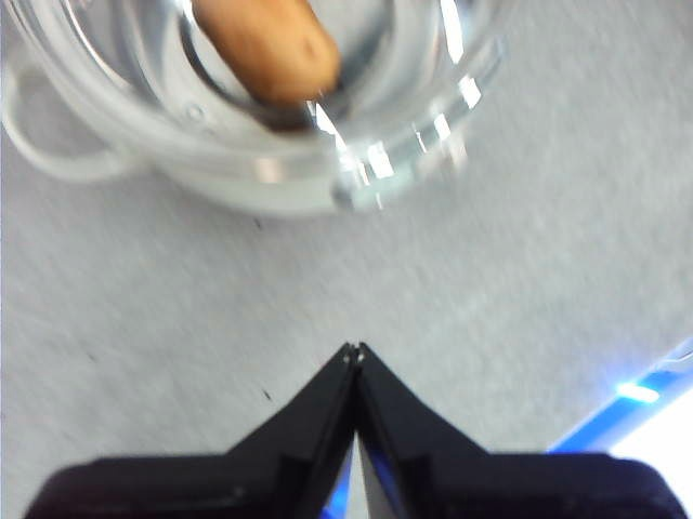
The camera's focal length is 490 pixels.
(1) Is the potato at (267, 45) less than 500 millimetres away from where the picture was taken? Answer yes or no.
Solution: Yes.
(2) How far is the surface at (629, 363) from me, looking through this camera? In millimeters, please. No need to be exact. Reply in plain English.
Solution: The surface at (629, 363) sits about 352 millimetres away.
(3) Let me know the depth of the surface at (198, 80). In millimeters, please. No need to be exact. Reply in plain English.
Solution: I'd say 351 millimetres.
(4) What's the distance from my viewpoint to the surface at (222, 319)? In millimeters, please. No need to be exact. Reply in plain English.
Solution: Somewhere near 351 millimetres.
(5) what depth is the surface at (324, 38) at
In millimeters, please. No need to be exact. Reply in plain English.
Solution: Somewhere near 291 millimetres.
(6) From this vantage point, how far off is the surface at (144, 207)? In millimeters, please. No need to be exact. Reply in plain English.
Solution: That's 354 millimetres.
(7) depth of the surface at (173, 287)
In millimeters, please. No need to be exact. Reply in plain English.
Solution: Maybe 352 millimetres.
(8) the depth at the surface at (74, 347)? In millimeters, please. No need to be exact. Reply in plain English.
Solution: Somewhere near 348 millimetres.
